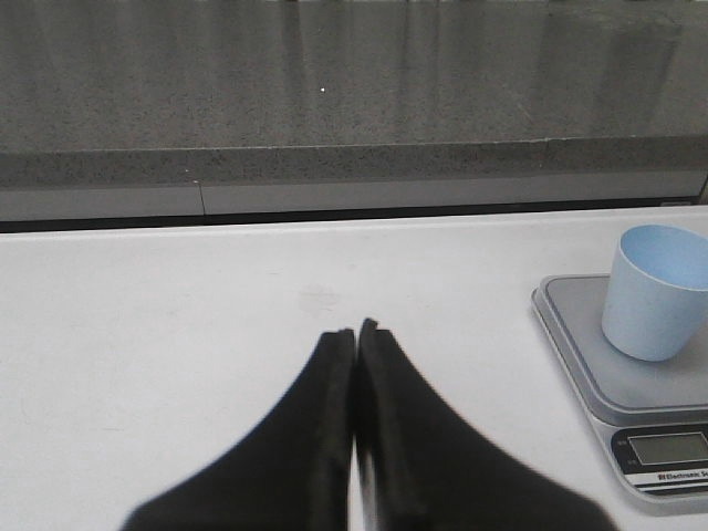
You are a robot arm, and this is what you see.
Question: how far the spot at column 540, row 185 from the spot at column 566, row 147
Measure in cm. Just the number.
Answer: 5.8

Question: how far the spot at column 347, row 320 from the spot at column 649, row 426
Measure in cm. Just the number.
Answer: 24.6

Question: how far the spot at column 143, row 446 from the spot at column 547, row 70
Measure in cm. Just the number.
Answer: 67.9

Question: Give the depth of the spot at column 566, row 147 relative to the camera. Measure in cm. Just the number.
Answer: 58.4

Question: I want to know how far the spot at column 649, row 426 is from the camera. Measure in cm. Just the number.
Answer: 38.5

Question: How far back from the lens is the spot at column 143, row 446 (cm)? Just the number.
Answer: 38.6

